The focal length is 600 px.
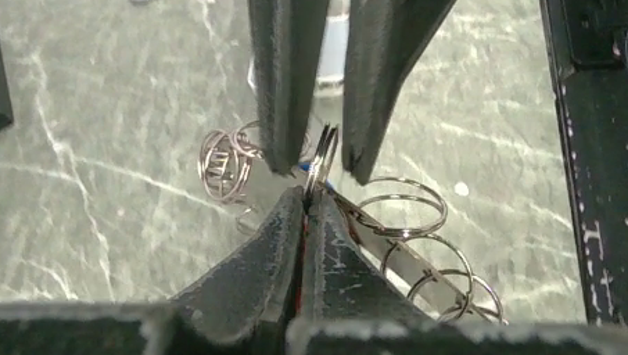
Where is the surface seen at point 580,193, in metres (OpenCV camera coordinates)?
(0.183, 0.011, 0.406)

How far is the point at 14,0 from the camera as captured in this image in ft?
2.277

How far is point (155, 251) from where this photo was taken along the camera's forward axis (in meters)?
0.473

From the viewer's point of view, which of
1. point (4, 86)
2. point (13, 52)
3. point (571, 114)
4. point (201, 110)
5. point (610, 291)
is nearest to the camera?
point (610, 291)

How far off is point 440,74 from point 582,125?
0.391ft

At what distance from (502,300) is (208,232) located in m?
0.221

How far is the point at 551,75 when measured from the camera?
46.0 cm

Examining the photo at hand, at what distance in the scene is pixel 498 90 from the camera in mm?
465

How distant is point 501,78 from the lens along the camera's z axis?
47.0cm

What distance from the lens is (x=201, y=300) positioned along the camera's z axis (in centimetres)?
8.3

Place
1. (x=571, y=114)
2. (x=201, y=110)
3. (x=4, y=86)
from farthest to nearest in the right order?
(x=4, y=86) → (x=201, y=110) → (x=571, y=114)

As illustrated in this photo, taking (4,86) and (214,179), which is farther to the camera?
(4,86)

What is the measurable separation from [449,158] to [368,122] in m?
0.336

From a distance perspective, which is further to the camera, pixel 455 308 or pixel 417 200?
pixel 417 200

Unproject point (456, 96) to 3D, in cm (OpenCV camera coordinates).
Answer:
(11.4, -6.5, 47.2)

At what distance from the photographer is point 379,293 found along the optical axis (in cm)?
8.5

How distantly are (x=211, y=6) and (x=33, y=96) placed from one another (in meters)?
0.198

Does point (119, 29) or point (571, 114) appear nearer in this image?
point (571, 114)

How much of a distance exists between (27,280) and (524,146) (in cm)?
40.2

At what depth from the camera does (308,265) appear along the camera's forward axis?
0.097 metres

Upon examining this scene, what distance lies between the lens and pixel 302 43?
0.429 ft

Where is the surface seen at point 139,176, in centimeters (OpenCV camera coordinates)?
(-14.8, -0.1, 51.4)
